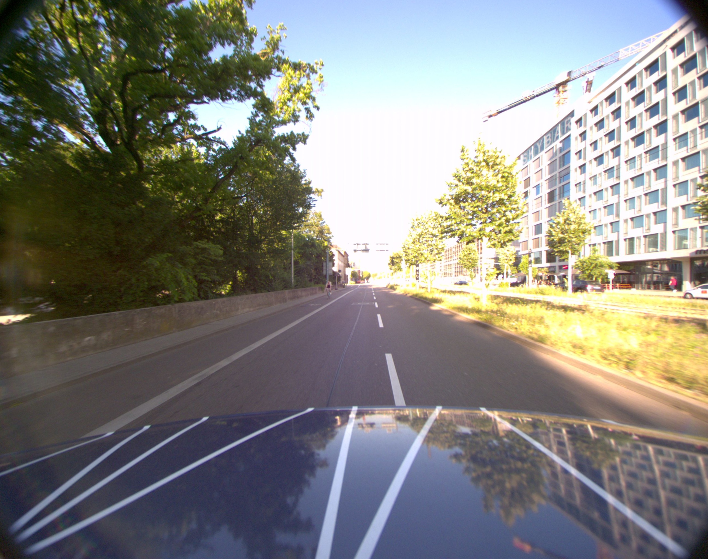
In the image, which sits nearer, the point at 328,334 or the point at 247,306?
the point at 328,334

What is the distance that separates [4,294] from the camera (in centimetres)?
503

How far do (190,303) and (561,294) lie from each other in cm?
2311

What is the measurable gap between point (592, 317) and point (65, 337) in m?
13.0

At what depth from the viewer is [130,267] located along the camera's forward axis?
7.01m

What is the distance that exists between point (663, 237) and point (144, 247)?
51.0 meters

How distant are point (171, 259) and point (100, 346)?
360 cm

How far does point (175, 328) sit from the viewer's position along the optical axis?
7247mm

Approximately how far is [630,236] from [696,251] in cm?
795

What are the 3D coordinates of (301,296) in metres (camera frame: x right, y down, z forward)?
(-4.38, 1.15, 20.34)

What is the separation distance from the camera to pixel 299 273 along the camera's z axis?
1076 inches

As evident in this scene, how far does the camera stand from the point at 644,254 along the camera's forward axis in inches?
1310

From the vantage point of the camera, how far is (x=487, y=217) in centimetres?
1046

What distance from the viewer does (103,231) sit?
5946mm

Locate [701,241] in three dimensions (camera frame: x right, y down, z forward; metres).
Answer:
(38.71, -4.51, 27.83)

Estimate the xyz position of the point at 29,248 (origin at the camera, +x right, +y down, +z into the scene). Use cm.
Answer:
(-689, -72, 525)

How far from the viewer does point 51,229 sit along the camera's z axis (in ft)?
17.8

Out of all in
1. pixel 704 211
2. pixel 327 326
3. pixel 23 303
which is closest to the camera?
pixel 23 303

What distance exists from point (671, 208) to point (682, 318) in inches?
1423

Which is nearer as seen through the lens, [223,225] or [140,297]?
[140,297]

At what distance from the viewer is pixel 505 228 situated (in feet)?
34.4

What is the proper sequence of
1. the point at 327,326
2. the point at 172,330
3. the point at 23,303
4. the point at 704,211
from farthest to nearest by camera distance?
the point at 704,211 → the point at 327,326 → the point at 172,330 → the point at 23,303
